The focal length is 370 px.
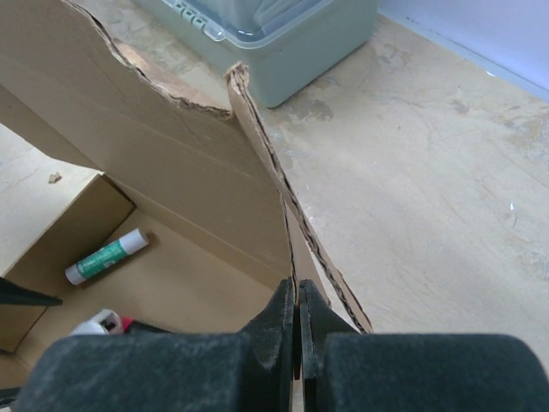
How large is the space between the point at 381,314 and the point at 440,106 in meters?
0.257

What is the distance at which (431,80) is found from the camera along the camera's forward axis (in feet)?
1.468

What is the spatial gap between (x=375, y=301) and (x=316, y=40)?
28.7cm

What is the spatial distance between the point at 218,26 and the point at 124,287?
276 mm

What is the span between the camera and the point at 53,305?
297 millimetres

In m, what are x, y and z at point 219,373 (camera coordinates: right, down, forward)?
(-0.005, 0.015, 0.034)

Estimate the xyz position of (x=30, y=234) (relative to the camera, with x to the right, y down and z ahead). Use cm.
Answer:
(-27.3, 3.2, 43.5)

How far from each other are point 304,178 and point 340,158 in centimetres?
4.8

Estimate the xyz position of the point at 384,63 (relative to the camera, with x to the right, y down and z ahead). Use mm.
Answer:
(143, -184, 473)

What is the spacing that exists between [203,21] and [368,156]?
0.727ft

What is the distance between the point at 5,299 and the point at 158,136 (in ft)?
0.578

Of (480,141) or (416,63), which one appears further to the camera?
(416,63)

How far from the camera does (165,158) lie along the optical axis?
21.2cm

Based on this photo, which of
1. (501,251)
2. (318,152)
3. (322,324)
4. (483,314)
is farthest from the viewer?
(318,152)

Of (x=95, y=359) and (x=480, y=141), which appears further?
(x=480, y=141)

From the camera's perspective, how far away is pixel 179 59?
539mm

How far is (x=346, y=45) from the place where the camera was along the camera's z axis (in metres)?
0.463

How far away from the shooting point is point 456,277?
0.329 meters

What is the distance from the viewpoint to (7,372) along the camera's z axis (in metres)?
0.332

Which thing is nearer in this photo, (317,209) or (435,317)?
(435,317)

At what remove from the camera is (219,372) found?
0.035 meters

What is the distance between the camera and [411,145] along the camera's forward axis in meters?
0.407

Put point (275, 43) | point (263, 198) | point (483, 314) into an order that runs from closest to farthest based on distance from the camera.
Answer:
point (263, 198), point (483, 314), point (275, 43)
